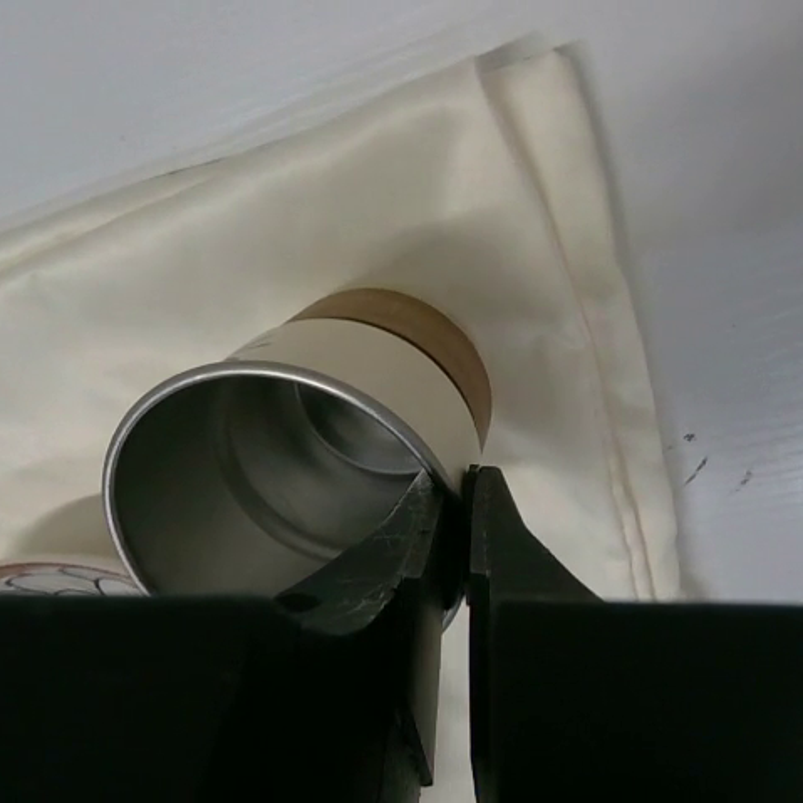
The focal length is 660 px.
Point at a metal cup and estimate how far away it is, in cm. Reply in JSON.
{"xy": [267, 458], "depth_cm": 18.1}
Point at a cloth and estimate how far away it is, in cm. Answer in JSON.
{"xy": [453, 191], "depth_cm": 17.8}
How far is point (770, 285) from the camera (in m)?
0.17
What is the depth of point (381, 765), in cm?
6.7
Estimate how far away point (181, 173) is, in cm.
18.9
